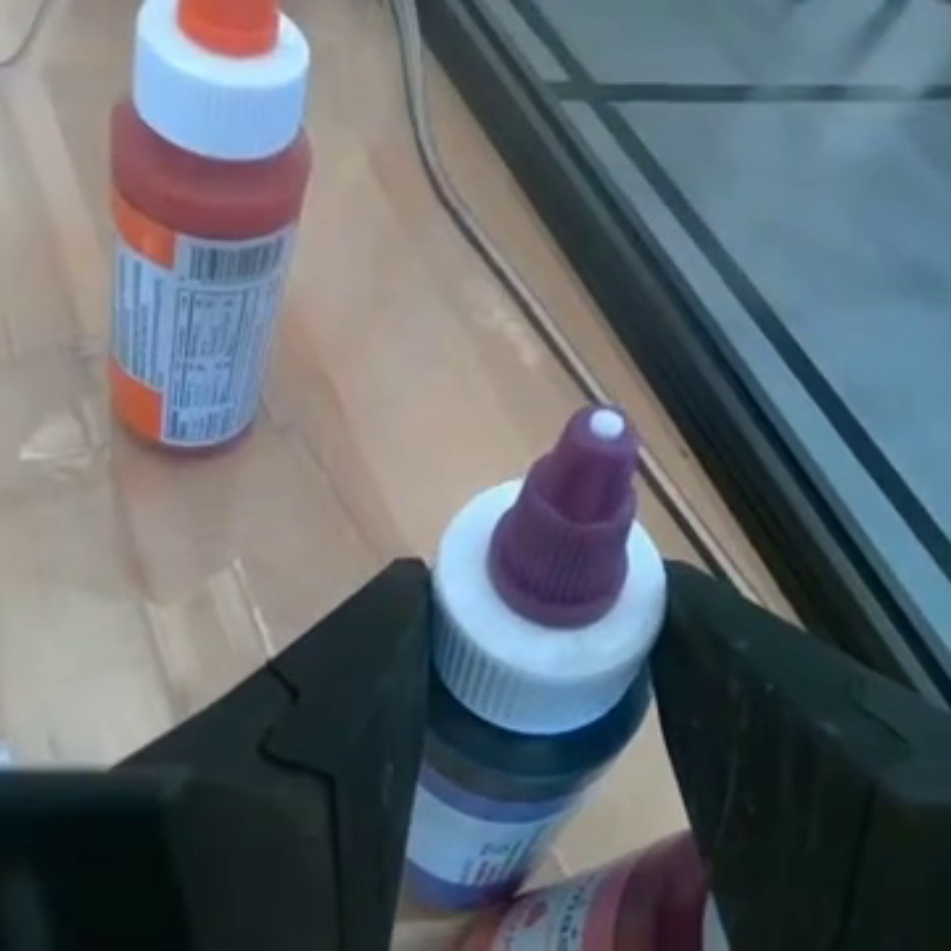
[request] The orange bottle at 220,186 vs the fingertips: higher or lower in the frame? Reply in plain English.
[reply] The orange bottle at 220,186 is higher in the frame.
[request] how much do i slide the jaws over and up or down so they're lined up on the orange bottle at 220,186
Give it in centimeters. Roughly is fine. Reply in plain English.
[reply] Move 5 cm left and 5 cm up to align with the orange bottle at 220,186.
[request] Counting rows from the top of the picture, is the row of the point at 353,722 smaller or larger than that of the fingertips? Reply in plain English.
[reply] The row number is larger for the point at 353,722.
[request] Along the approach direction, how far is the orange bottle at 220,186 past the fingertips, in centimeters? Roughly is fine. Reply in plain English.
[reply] About 4 cm.
